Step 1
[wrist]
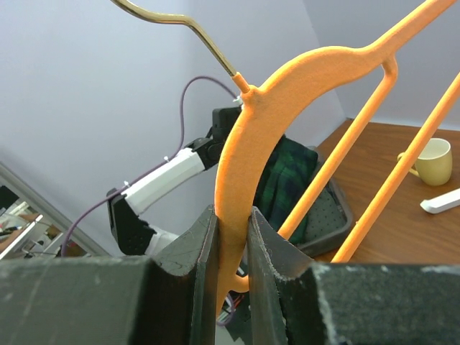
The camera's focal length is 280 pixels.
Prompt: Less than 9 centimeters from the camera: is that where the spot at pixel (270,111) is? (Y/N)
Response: N.

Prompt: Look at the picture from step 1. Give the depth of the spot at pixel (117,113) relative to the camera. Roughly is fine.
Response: 79 centimeters.

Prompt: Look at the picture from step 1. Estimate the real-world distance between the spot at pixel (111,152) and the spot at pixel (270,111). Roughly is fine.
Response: 79 centimeters.

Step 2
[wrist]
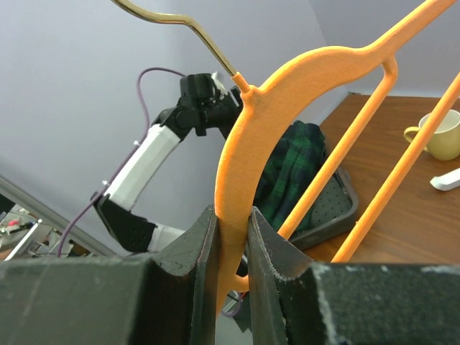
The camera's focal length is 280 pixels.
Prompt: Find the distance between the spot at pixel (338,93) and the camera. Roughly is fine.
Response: 111 centimeters.

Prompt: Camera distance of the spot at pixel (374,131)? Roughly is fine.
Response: 89 centimeters.

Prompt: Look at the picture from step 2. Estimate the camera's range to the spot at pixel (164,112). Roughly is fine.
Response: 60 centimeters.

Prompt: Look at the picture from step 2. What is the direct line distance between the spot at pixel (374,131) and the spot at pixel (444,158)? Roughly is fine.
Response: 25 centimeters.

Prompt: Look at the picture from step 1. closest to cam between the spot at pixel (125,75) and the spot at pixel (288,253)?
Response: The spot at pixel (288,253).

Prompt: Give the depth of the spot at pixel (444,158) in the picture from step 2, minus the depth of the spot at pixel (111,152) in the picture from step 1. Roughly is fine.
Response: -14 centimeters.

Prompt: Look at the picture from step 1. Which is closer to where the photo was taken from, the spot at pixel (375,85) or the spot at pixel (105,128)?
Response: The spot at pixel (105,128).

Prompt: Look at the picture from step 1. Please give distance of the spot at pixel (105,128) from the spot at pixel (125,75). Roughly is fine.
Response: 16 centimeters.

